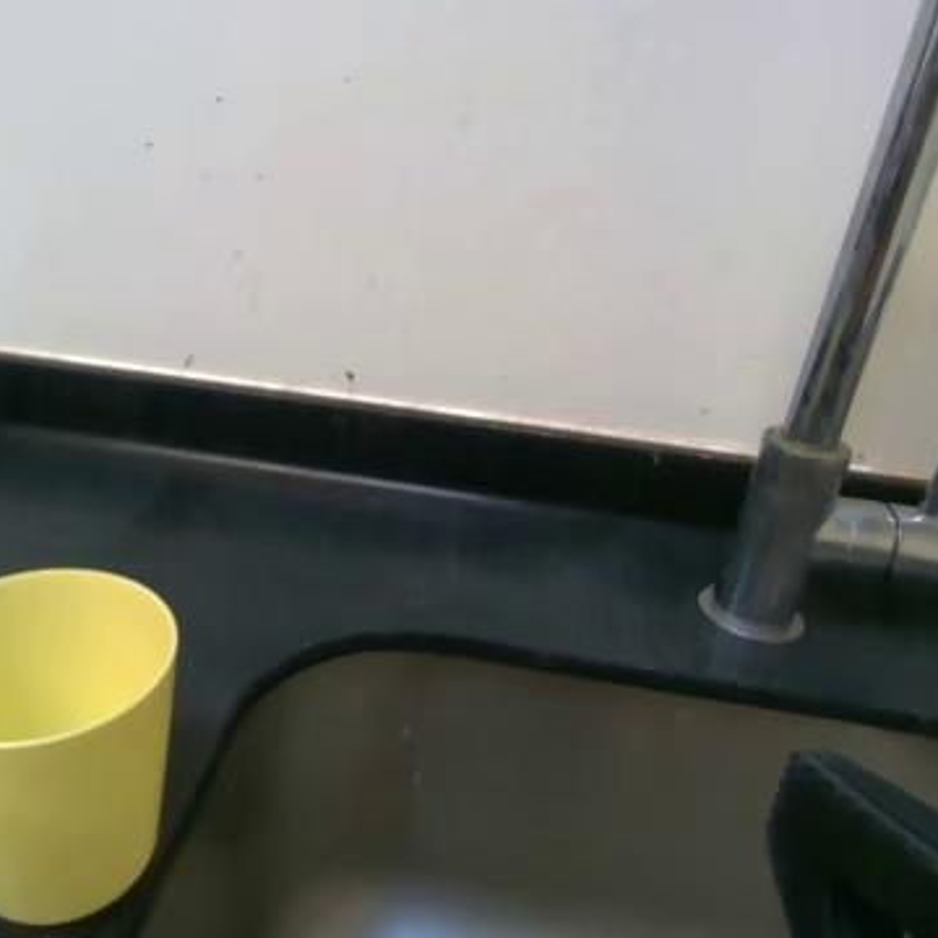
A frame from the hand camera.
- Tell me the along-axis distance from the gripper's tips to the faucet located at [858, 342]. [cm] A rough figure will do.
- 28 centimeters more.
- Sideways move to line up with the faucet located at [858, 342], please. [cm] A rough figure will do.
- 21 centimeters right or so.
